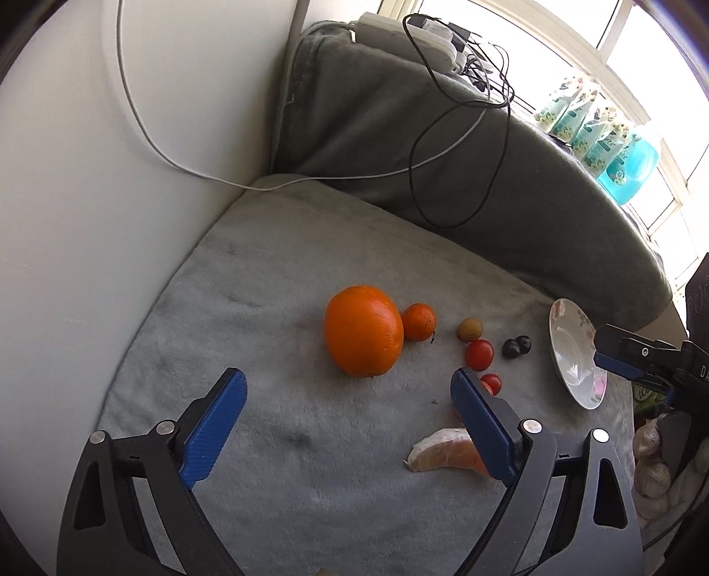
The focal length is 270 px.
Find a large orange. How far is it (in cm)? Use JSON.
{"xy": [363, 322], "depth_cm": 19.6}
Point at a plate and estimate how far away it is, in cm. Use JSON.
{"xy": [572, 332], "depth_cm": 33.1}
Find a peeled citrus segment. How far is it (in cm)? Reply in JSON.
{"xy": [449, 446], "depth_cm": 19.1}
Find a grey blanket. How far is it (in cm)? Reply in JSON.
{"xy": [358, 107], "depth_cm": 26.2}
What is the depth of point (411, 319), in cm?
24.2
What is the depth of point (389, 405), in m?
0.221
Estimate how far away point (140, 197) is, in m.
0.146
